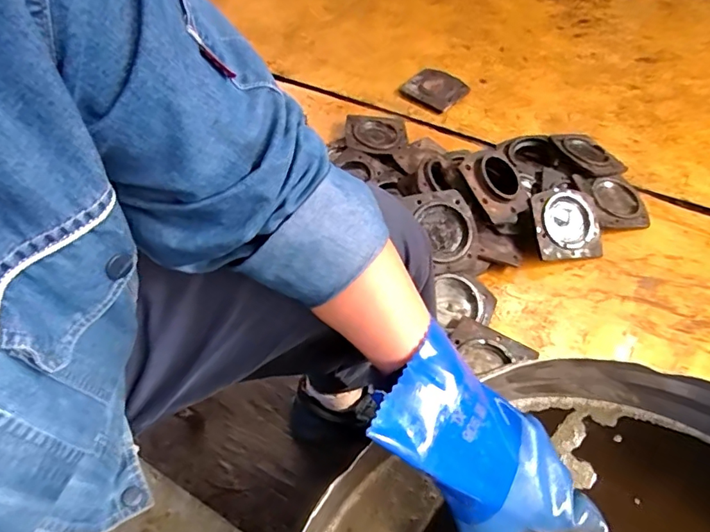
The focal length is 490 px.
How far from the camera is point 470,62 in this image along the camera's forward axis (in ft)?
5.630

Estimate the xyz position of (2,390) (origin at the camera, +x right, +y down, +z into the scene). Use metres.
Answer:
(-0.161, 0.057, 0.230)

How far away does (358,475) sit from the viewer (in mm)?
484

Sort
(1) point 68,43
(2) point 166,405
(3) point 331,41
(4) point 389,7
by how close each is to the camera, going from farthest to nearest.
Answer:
(4) point 389,7 → (3) point 331,41 → (2) point 166,405 → (1) point 68,43

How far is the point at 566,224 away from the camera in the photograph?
1.048 m

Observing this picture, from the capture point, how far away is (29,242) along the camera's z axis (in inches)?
9.29

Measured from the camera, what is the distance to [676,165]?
4.202 feet

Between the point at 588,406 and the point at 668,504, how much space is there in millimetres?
107

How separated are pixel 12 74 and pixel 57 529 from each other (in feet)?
0.908

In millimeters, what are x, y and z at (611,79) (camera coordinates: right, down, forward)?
(885, -644, 1658)

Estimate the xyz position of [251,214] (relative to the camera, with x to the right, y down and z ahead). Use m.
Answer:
(-0.067, -0.034, 0.322)

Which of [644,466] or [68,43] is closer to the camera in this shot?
[68,43]

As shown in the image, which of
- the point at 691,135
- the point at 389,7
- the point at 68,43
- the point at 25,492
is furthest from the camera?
the point at 389,7

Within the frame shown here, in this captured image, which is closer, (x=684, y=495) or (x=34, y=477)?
(x=34, y=477)

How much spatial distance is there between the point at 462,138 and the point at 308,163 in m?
1.081

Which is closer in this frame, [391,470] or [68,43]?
[68,43]

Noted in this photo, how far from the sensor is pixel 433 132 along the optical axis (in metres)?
1.339

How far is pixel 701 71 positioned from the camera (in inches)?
68.58

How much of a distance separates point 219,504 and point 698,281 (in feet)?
3.383

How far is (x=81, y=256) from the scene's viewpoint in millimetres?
255

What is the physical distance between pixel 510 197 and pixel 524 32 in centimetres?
134.3

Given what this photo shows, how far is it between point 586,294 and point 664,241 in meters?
0.266

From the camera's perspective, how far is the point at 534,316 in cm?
96.3
